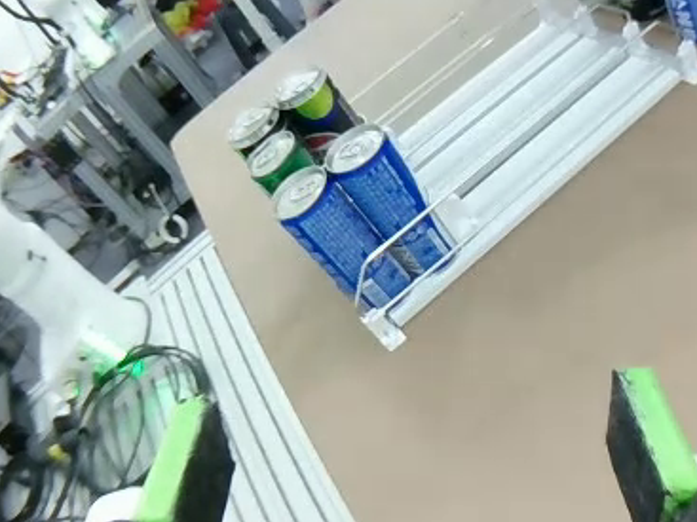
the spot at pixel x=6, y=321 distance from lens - 327 centimetres.
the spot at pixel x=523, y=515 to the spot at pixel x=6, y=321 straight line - 342 centimetres.
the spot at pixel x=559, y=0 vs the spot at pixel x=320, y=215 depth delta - 26 centimetres.
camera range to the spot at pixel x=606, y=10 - 70 centimetres.
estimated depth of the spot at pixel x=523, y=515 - 41 centimetres.
